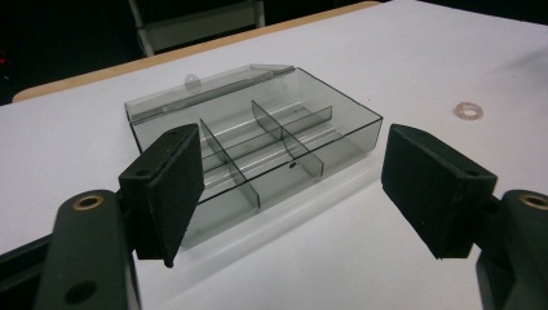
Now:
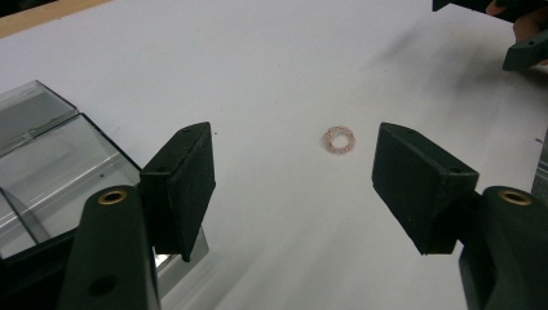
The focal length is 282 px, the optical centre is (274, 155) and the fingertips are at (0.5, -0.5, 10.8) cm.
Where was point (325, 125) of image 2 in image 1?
[457, 101]
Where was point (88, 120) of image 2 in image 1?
[303, 71]
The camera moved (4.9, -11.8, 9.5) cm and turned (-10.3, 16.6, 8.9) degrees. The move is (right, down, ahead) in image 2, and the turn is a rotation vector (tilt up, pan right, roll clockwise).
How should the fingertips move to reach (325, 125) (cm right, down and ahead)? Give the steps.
Same point in image 1: (457, 101)
Lens distortion: small
With the camera's turn undone = (457, 101) rotated by (10.3, -16.6, -8.9) degrees = (351, 36)
Disparity in y = 36 - 125 = -89 px
Pixels from centre = 36 - 155 = -119 px
Depth = (focal length * move down - pixels from centre * move ahead) / disparity = (282 * (-11.8) - (-119) * 9.5) / (-89) = (-3327.6 - (-1130.5)) / (-89) = -2197.1 / (-89) = 24.7 cm
Right of the camera = (x - centre x) * depth / focal length = (325 - 274) * 24.7 / 282 = 4.5 cm
Down from the camera = (y - centre y) * depth / focal length = (125 - 155) * 24.7 / 282 = -2.6 cm
From the fingertips = (right, down, depth) - fingertips = (4.5, -2.6, 24.7) - (0.5, -0.5, 10.8) = (4.0, -2.1, 13.9) cm
If I closed now, would that point be between the fingertips? no
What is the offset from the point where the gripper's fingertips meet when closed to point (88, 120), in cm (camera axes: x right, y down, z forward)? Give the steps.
Same point in image 1: (303, 71)
Lens distortion: small
With the camera's turn undone = (303, 71) rotated by (10.3, -16.6, -8.9) degrees = (201, 12)
Disparity in x = 201 - 88 = 113 px
Pixels from centre = 201 - 274 = -73 px
Depth = (focal length * move right - pixels from centre * move ahead) / disparity = (282 * 4.9 - (-73) * 9.5) / 113 = (1381.8 - (-693.5)) / 113 = 2075.3 / 113 = 18.4 cm
Right of the camera = (x - centre x) * depth / focal length = (88 - 274) * 18.4 / 282 = -12.1 cm
Down from the camera = (y - centre y) * depth / focal length = (120 - 155) * 18.4 / 282 = -2.3 cm
From the fingertips = (right, down, depth) - fingertips = (-12.1, -2.3, 18.4) - (0.5, -0.5, 10.8) = (-12.6, -1.8, 7.6) cm
If I closed now, would that point be between the fingertips? no
